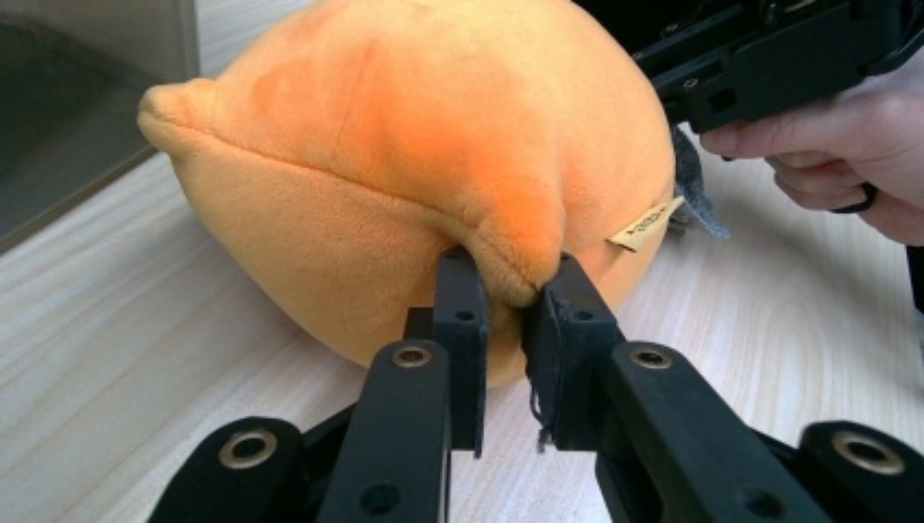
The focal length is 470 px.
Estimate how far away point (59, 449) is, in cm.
12.1
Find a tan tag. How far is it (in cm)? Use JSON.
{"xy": [633, 236], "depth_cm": 11.8}
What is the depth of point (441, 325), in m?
0.077
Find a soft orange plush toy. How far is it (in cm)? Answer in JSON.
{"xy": [415, 127], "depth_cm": 11.3}
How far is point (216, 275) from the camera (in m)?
0.164
